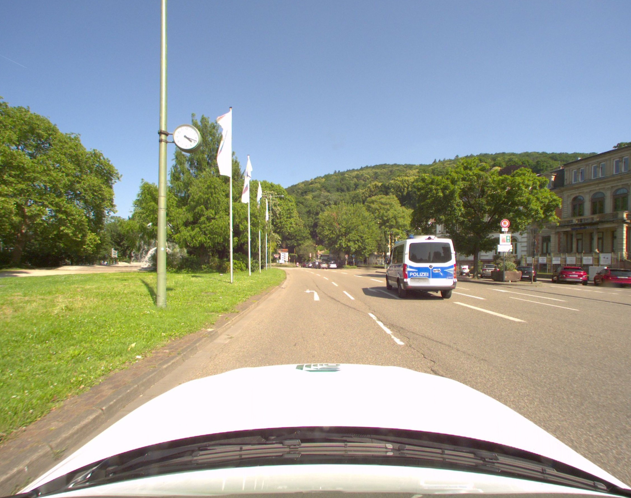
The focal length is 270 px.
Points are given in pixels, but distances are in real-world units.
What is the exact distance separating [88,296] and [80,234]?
122 ft

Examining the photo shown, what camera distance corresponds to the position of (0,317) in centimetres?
503

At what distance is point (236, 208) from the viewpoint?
84.7 feet

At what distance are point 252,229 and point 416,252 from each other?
19.4 meters

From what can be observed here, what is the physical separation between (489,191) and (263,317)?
2383cm

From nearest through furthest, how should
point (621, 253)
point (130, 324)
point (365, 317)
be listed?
point (130, 324)
point (365, 317)
point (621, 253)

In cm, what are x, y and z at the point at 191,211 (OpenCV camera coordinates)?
(-1127, -330, 2497)

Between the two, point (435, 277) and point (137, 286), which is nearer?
point (435, 277)

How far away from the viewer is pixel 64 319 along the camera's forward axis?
5328 millimetres

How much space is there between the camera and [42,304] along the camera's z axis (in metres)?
6.27

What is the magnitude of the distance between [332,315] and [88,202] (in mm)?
50934

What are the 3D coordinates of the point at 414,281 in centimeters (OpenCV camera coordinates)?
(362, 116, 995)

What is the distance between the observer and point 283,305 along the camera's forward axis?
9.53 metres

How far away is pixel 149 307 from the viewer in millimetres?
7231

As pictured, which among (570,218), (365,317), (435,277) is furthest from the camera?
(570,218)

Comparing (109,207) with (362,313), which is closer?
(362,313)

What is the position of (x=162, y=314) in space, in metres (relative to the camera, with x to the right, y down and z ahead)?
(-3.77, 1.59, 6.65)

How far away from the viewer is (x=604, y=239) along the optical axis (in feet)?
98.5

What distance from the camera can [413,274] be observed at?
10.1m

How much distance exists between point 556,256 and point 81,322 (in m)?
39.4

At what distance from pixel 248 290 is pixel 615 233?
3928 centimetres

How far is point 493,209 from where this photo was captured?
21.2 metres

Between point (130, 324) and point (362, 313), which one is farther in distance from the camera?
point (362, 313)
